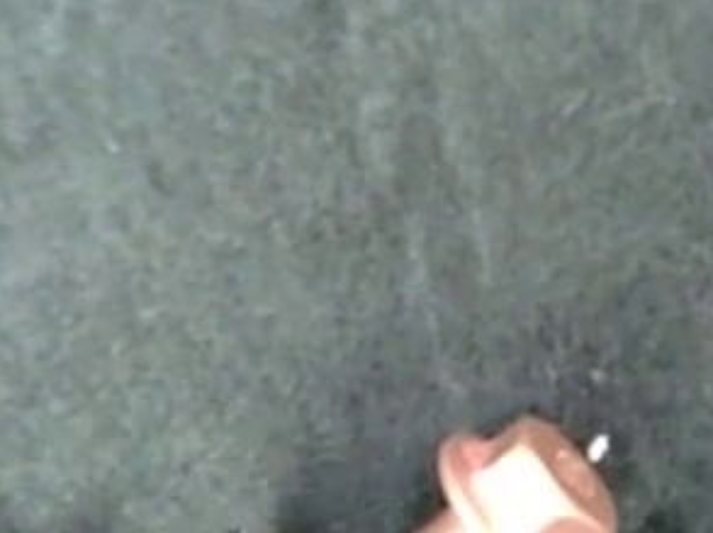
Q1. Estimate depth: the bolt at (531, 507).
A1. 12.0 cm

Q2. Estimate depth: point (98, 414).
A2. 13.5 cm

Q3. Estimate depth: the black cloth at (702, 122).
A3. 10.9 cm

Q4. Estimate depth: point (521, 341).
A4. 12.1 cm

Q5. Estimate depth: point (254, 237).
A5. 12.3 cm

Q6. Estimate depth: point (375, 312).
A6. 12.3 cm

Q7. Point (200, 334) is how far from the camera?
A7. 12.9 cm

